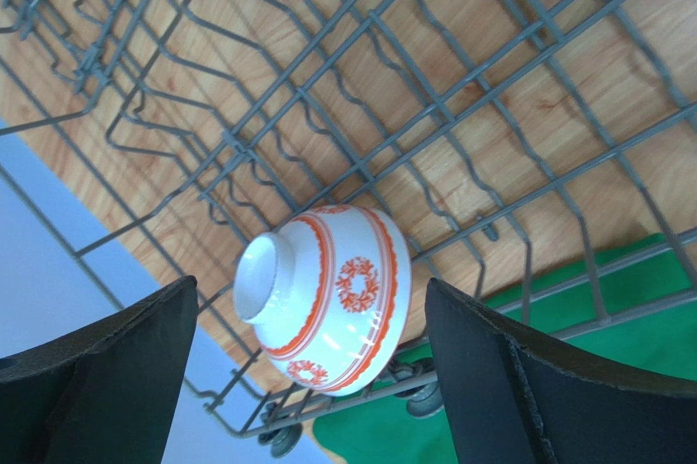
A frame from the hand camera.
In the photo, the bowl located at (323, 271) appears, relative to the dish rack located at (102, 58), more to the right.
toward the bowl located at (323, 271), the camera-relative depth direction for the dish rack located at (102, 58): closer
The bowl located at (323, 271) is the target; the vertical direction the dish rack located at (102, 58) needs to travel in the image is down.
